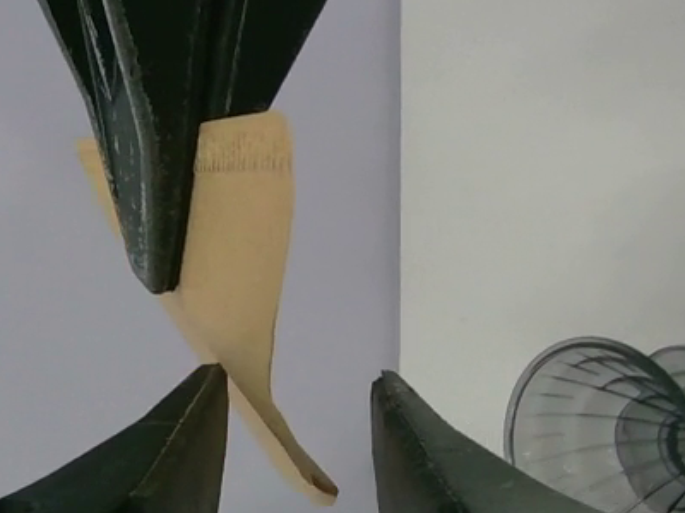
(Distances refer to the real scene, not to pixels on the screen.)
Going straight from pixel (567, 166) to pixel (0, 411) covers 53.7 centimetres.
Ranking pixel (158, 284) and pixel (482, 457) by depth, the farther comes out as pixel (158, 284).
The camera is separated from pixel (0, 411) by 57.3 centimetres.
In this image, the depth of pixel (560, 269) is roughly 57.2 centimetres.
